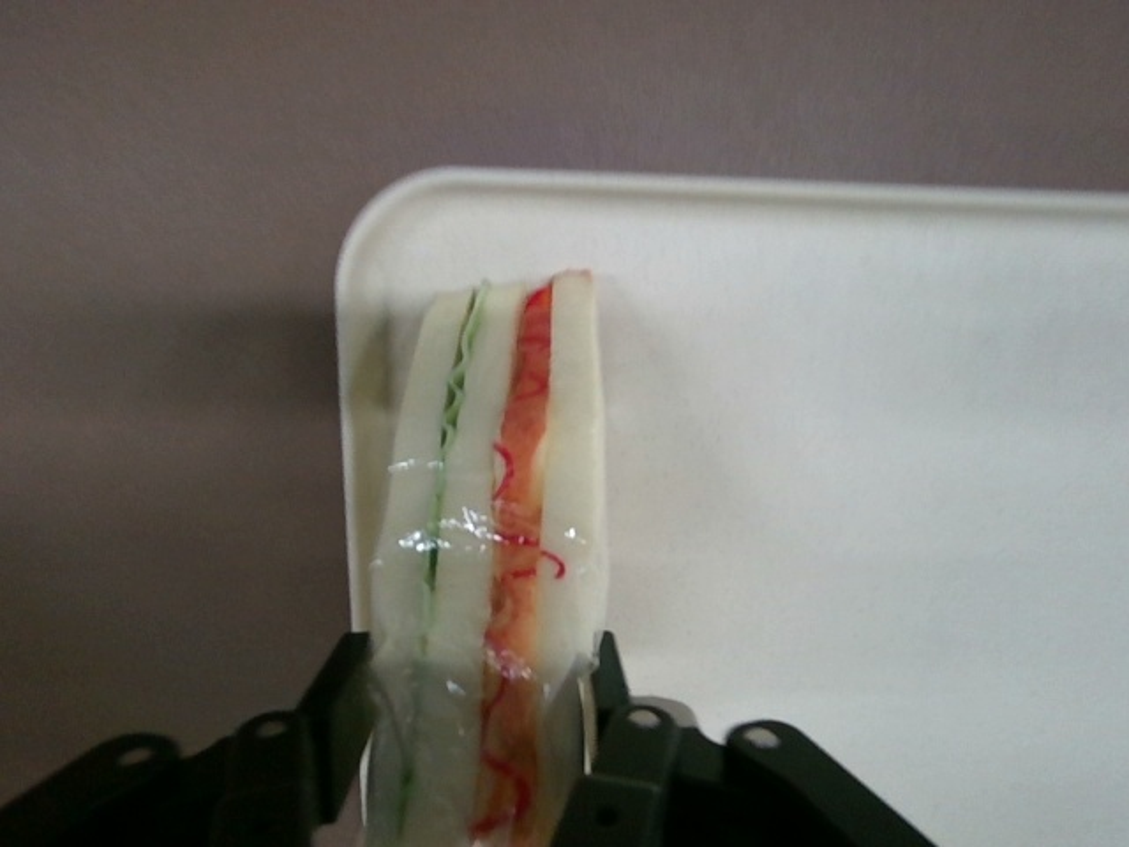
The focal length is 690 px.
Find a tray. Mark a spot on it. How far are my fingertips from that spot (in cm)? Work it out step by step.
Where the fingertips would meet: at (518, 651), depth: about 16.3 cm
Tray: at (868, 383), depth: about 21.0 cm
Forward = object depth - fingertip depth = 21.0 - 16.3 = 4.7 cm
Right of the fingertips: about 10.4 cm
Down from the fingertips: about -6.7 cm
Straight-line distance = sqrt(forward^2 + right^2 + down^2) = sqrt(4.7^2 + 10.4^2 + (-6.7)^2) = 13.2 cm
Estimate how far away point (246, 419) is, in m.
0.214
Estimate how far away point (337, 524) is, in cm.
22.2
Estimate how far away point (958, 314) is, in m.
0.206
